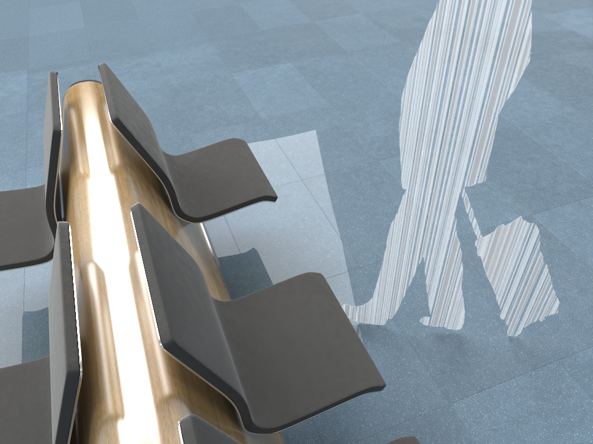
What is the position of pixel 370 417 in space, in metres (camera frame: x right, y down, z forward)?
(0.27, 0.71, 1.85)

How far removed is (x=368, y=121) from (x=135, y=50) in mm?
2205

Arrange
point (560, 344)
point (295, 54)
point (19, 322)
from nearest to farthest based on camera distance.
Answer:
point (560, 344) → point (19, 322) → point (295, 54)

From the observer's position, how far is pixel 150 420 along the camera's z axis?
1032mm

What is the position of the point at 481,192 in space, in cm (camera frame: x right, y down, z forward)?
(101, -16, 280)

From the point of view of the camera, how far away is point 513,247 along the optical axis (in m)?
1.78

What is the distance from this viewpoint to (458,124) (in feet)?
4.90

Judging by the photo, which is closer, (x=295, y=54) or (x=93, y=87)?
(x=93, y=87)

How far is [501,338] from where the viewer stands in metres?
2.09

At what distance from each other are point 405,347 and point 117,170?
129cm

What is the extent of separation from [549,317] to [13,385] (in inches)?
79.6

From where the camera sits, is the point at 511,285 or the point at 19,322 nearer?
the point at 511,285

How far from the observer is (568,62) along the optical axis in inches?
157

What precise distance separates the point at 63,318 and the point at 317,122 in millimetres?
2537

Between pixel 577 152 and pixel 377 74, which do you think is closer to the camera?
pixel 577 152

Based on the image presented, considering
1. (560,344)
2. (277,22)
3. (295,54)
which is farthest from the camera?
(277,22)

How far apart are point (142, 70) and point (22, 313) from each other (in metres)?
2.40

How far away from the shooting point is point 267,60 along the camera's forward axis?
13.5 feet

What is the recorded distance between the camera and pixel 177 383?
44.7 inches

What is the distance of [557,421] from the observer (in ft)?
6.00

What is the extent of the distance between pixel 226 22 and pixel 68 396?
434 centimetres

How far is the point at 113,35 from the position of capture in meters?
4.58

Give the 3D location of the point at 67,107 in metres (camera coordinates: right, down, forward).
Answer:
(-0.92, -0.46, 2.06)
